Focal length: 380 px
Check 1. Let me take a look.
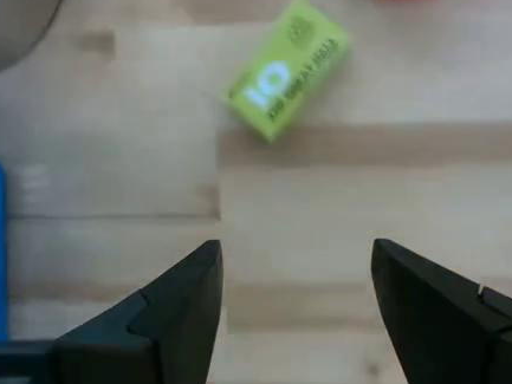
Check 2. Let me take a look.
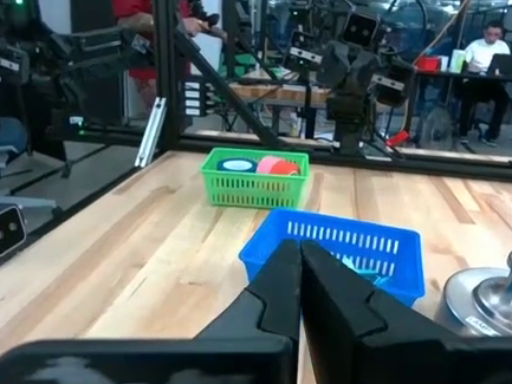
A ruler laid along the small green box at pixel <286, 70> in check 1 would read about 5 cm.
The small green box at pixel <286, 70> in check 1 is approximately 3 cm in width.
